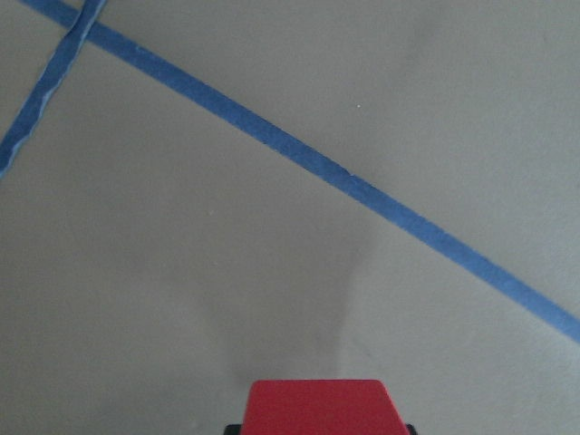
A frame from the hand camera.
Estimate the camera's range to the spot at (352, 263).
Approximately 20.1 centimeters.
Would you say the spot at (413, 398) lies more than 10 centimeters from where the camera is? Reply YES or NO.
YES.
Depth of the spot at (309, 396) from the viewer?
Approximately 14.3 centimeters.
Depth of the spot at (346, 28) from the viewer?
Approximately 19.7 centimeters.
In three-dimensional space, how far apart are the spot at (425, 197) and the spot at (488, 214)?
Approximately 3.3 centimeters.
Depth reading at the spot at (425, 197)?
Approximately 20.2 centimeters.
